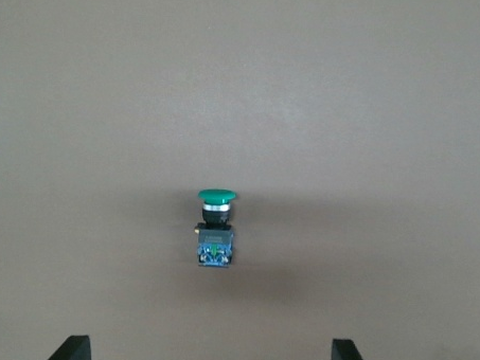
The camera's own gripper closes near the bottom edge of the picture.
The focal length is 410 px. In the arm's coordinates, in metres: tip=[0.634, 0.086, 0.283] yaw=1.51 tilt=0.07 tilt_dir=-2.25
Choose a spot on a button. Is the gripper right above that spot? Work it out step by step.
Button: at (216, 228)
Spot straight below the gripper: (244, 233)
Error right in the image ≈ -0.027 m
Error up in the image ≈ 0.010 m
Image right, in the arm's axes = (cos(yaw), sin(yaw)) = (cos(1.51), sin(1.51)) = (0.061, 0.998)
Image up, in the arm's axes = (-sin(yaw), cos(yaw)) = (-0.998, 0.061)
Move = error right * image right + error up * image up = -0.027 * (0.061, 0.998) + 0.010 * (-0.998, 0.061) = (-0.012, -0.026) m
Goal = tip + move = (0.634, 0.086) + (-0.012, -0.026) = (0.622, 0.060) m
Length of the move = sqrt((-0.012)^2 + (-0.026)^2) = 0.029 m
Lined up (within 0.02 m)? 0.029 >= 0.02, so no
